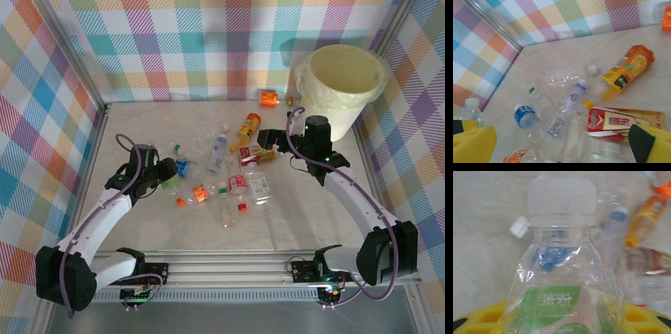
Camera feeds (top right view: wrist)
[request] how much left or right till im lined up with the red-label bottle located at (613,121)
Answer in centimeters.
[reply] right by 10.0 cm
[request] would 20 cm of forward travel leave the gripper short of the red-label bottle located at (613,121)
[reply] no
